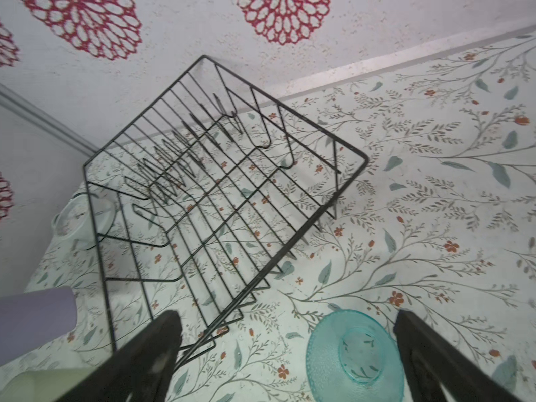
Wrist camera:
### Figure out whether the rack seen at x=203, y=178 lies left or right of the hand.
left

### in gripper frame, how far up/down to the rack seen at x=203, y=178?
down 0.099 m

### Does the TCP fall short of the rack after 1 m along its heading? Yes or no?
no

